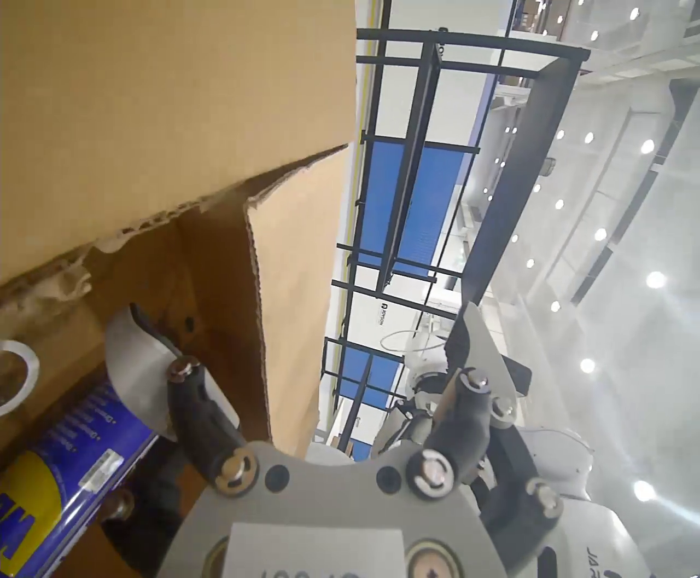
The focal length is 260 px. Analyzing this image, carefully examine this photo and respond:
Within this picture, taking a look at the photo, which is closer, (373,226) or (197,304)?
(197,304)

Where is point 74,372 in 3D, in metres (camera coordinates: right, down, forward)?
(-0.193, 0.058, 0.182)

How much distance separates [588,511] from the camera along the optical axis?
348 mm

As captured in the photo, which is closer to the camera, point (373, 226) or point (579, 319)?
point (373, 226)

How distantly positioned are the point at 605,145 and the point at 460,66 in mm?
5506

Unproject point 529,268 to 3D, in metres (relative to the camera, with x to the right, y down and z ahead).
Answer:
(3.978, -0.519, 5.220)

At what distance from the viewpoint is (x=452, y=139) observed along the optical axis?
7.926 ft

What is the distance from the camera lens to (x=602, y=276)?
3.870m

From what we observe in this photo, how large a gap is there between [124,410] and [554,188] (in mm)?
6955

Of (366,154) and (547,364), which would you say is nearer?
(366,154)

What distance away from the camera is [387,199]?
9.514 ft

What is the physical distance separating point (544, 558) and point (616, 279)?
5.160 m

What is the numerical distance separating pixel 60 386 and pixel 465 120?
9.896ft

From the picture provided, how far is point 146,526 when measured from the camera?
0.209 feet

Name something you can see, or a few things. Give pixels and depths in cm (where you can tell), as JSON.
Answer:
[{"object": "can", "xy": [65, 469], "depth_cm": 14.0}, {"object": "wall", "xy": [290, 284]}]

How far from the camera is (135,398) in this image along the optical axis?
0.078m

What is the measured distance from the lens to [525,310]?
512.1cm

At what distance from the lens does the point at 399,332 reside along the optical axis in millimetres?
3706
